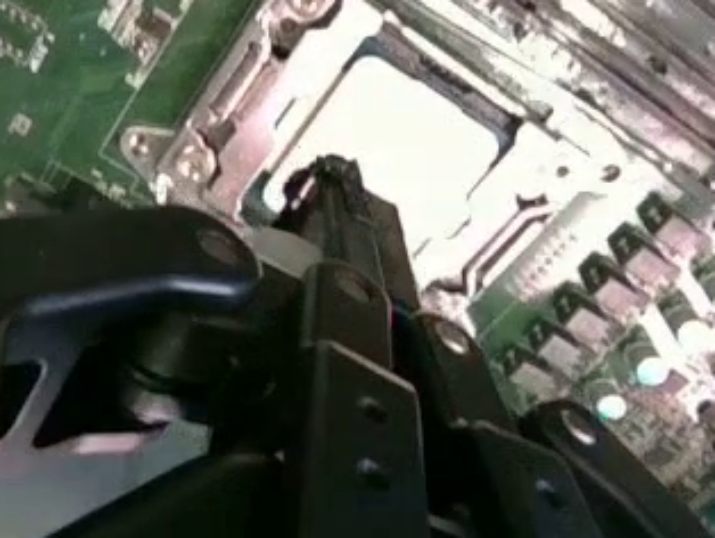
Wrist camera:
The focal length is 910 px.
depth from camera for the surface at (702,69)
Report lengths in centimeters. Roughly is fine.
Estimated at 20 cm.
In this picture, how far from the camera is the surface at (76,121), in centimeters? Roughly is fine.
21 cm or so.
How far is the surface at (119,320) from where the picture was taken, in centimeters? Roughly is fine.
Roughly 10 cm from the viewpoint.
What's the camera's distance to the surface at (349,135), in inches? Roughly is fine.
I'd say 8 in.
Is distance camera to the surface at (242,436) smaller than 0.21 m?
Yes.
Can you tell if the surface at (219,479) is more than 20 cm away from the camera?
No.
